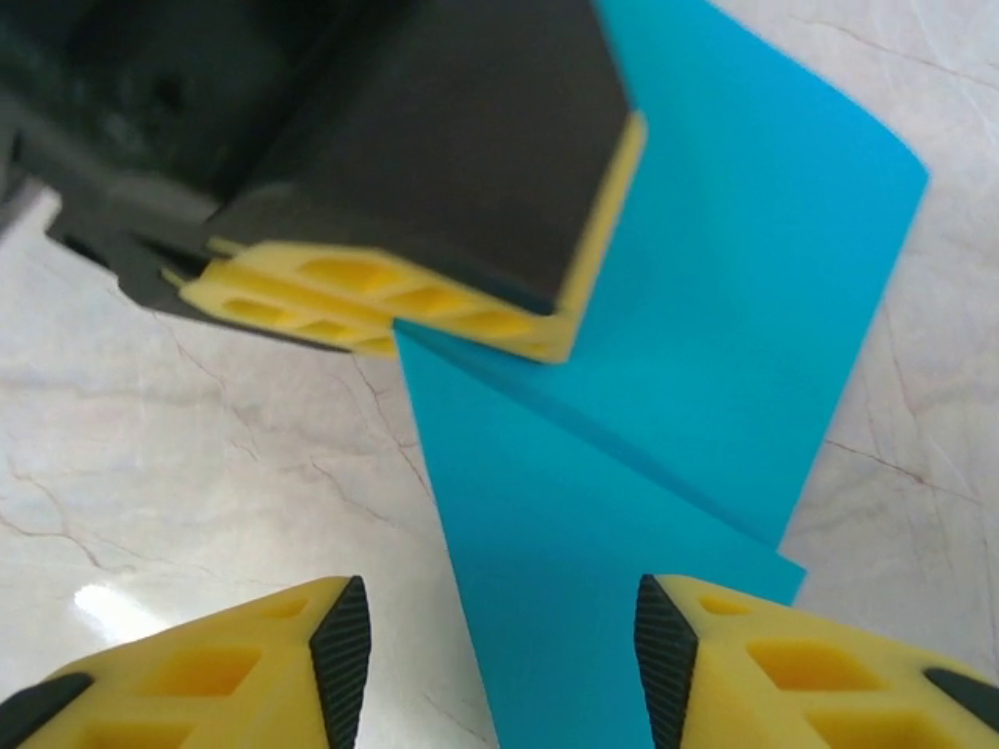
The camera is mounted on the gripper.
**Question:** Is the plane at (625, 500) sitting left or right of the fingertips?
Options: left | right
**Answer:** right

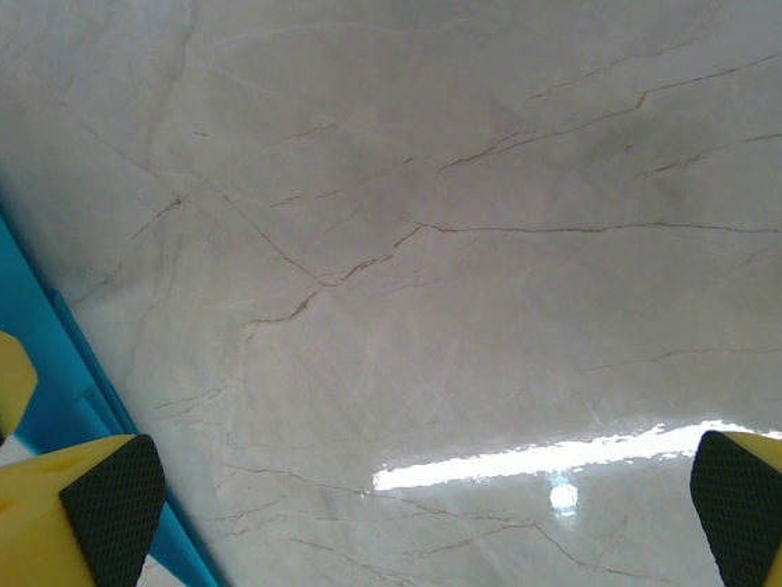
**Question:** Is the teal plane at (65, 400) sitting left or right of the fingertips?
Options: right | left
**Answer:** left

